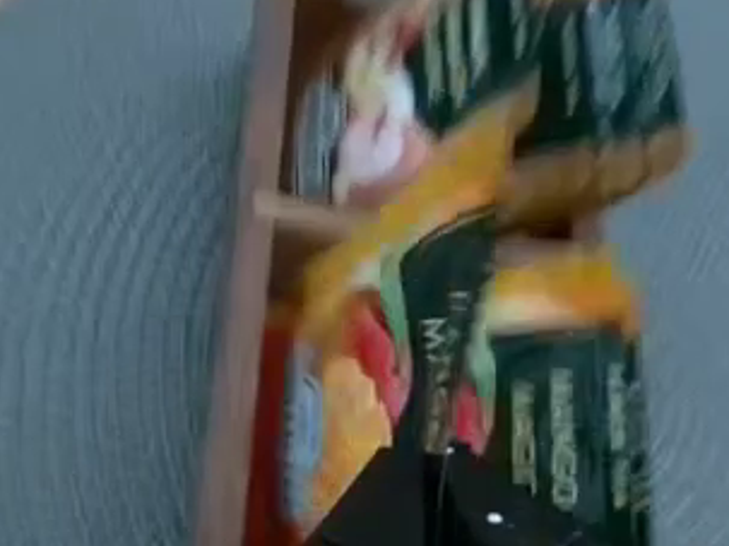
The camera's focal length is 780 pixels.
Input: Measure the straight-line distance from the brown wooden tray at (x=241, y=306) to pixel (x=689, y=489). (in m) Answer in a sentence.
Output: The distance is about 0.134 metres.
Input: Give the depth of pixel (x=689, y=489) relative to the camera. (in m) Tell me briefly.
Output: Looks like 0.204 metres.
Input: Pixel (x=10, y=145) or the brown wooden tray at (x=241, y=306), farther from camera? Answer in a sentence.
Output: Pixel (x=10, y=145) is further.
Input: Please verify whether the lens is less than 0.1 metres from pixel (x=68, y=280). Return a boolean.
Output: False
